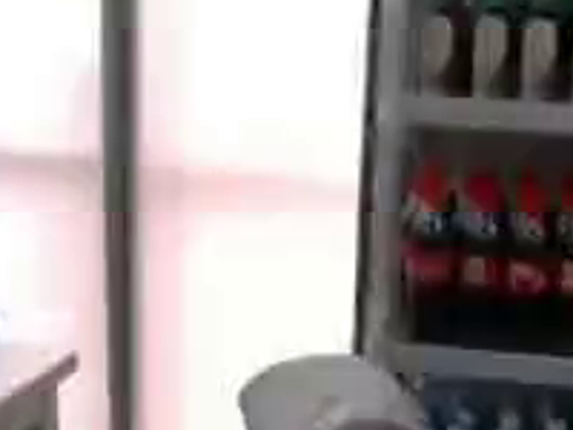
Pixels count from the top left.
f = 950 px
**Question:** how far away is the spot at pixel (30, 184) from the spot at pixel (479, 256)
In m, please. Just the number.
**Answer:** 1.21

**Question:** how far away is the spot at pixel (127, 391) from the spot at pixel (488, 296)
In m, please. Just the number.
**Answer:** 1.07

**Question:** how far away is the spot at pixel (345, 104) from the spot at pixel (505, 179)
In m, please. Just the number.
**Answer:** 0.59

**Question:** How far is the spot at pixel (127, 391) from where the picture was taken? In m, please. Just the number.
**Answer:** 2.16

